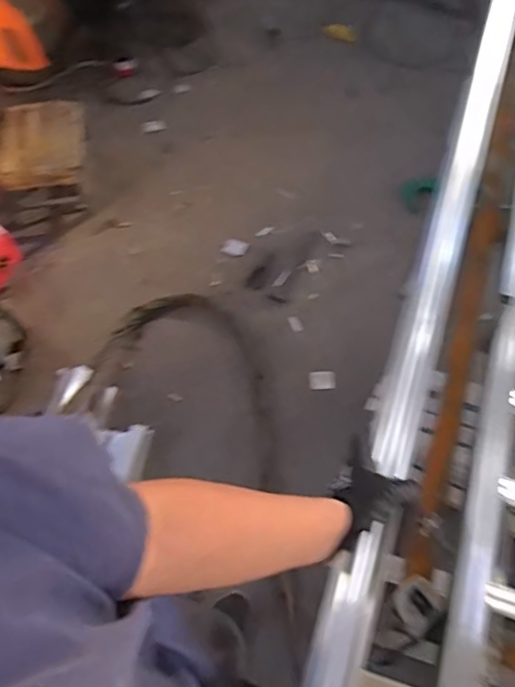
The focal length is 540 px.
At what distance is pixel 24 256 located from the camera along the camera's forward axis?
195.4cm

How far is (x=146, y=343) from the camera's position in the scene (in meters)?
1.772

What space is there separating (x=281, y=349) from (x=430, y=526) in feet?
3.325

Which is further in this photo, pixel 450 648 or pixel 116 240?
pixel 116 240

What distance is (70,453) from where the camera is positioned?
39.9 cm

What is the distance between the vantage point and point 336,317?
1.768 metres

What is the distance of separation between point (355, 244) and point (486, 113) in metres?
0.921

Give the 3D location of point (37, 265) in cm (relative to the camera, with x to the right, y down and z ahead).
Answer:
(-74.2, -27.7, 195.1)

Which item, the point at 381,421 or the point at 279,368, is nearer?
the point at 381,421

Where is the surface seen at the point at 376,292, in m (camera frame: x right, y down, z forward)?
(0.407, -0.174, 1.789)

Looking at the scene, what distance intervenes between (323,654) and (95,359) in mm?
1293

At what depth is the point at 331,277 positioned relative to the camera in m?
1.855

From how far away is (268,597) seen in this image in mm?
1400

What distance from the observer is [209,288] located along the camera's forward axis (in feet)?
6.001

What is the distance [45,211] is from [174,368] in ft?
2.463

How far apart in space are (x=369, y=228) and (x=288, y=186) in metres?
0.358

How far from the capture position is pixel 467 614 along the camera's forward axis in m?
0.644

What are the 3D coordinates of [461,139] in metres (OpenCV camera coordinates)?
(0.380, -0.382, 0.943)

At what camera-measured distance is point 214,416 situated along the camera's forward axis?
1672 mm

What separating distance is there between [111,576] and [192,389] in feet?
4.321

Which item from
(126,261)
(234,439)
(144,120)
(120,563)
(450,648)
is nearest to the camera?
(120,563)

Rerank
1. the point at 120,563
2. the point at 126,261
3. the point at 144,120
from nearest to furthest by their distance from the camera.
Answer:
1. the point at 120,563
2. the point at 126,261
3. the point at 144,120

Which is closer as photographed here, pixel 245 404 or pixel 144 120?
pixel 245 404
